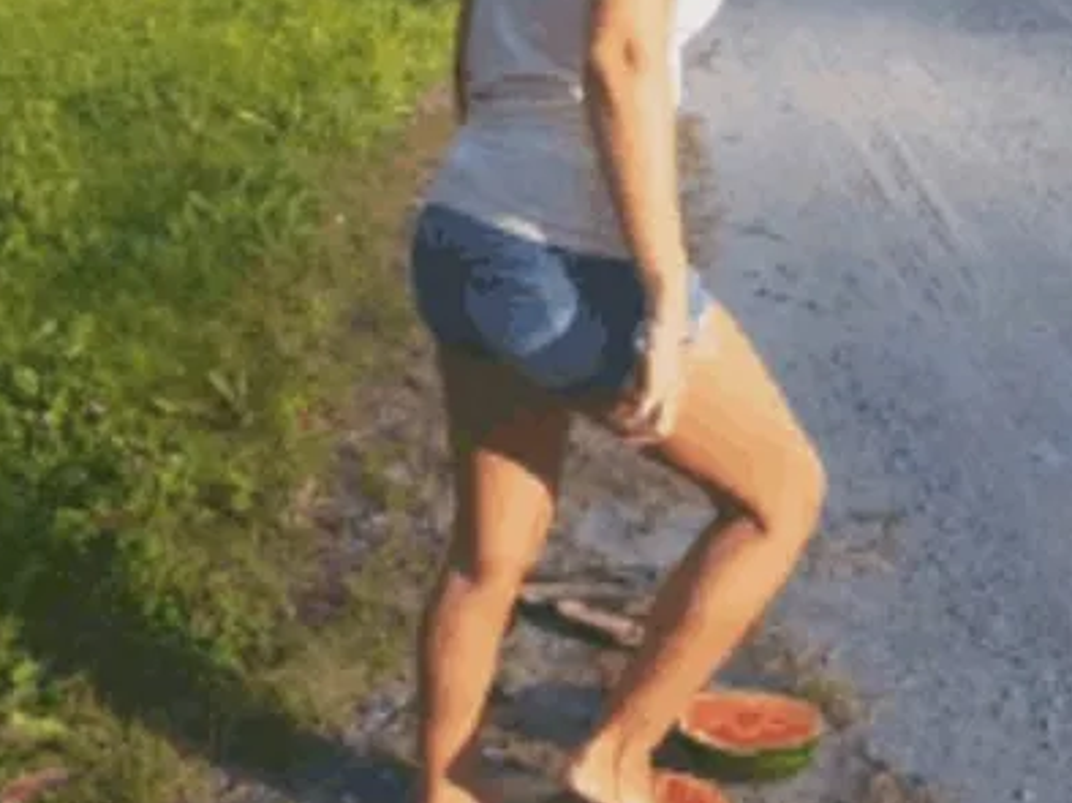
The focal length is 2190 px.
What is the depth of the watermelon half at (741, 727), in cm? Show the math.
Edge pixels: (678, 722), (817, 745)
Real size ≈ 25.1 cm
Size in the image = √((817 − 678)² + (745 − 722)²) = 141 px
Distance from the camera = focal length × real size ÷ size in the image = 2190 × 25.1 ÷ 141 = 389.9 cm
